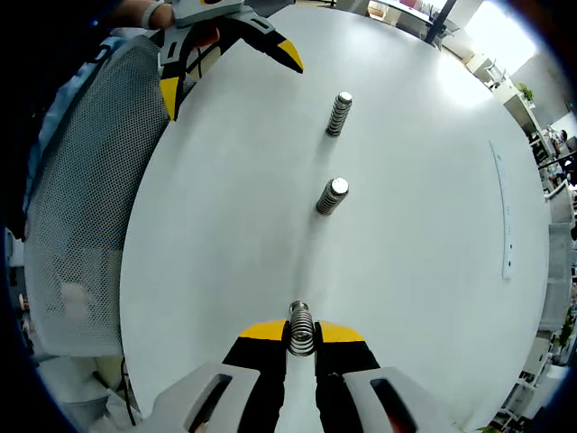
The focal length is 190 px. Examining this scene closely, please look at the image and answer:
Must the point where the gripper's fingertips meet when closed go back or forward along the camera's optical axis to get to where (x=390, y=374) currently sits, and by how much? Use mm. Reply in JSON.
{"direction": "back", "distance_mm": 79}

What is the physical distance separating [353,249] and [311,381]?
0.468ft

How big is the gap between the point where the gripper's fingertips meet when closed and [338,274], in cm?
5.8

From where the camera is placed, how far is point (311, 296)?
0.163 m

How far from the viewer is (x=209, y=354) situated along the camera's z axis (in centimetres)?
14.9

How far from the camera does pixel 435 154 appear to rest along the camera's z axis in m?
0.195

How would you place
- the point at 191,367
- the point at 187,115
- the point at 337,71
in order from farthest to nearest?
the point at 337,71
the point at 187,115
the point at 191,367

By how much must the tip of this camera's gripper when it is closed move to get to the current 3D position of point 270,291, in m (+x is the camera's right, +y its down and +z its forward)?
(-0.027, -0.007, 0.037)

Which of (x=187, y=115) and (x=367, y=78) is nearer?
(x=187, y=115)

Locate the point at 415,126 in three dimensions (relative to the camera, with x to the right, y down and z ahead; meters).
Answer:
(0.164, -0.142, 0.200)

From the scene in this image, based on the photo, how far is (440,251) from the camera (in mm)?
176

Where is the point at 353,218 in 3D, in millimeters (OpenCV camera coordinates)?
(54, -10, 175)

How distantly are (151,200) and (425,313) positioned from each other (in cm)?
33.4

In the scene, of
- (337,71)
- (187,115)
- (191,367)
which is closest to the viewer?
(191,367)

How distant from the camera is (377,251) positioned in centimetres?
17.2

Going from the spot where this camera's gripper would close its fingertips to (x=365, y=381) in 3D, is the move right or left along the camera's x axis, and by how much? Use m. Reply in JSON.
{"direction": "right", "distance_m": 0.019}

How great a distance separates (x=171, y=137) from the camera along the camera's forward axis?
18.0cm

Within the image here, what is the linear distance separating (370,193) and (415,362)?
0.209 meters

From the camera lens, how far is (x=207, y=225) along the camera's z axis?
0.550ft

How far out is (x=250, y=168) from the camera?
178 millimetres

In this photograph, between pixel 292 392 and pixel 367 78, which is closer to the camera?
pixel 292 392

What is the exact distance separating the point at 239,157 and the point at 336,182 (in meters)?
0.112

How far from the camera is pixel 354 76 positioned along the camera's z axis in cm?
20.8

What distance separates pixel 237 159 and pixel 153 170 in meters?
0.110

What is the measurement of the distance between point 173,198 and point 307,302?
0.171m

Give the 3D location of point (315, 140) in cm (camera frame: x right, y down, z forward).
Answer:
(2.0, -9.4, 18.6)
